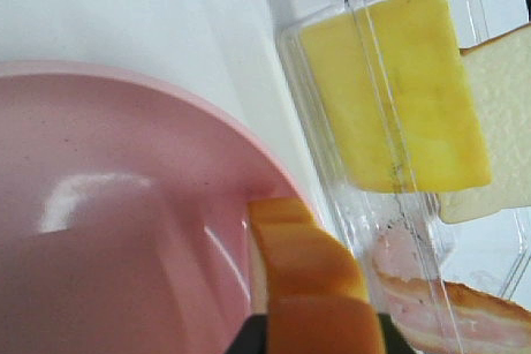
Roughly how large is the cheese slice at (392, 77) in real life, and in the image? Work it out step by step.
Physical size ~ 7.9 cm
Edge pixels: (369, 6), (429, 191)
Apparent size = sqrt((429 - 369)**2 + (191 - 6)**2) = 194 px
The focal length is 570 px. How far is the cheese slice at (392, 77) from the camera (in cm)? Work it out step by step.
Distance from the camera = focal length * physical size / apparent size = 570 * 7.9 / 194 = 23.2 cm
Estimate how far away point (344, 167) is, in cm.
27.1
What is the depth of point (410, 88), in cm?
22.7
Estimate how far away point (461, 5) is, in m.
0.327
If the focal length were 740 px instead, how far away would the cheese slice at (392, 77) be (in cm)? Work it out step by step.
Distance from the camera = focal length * physical size / apparent size = 740 * 7.9 / 194 = 30.1 cm
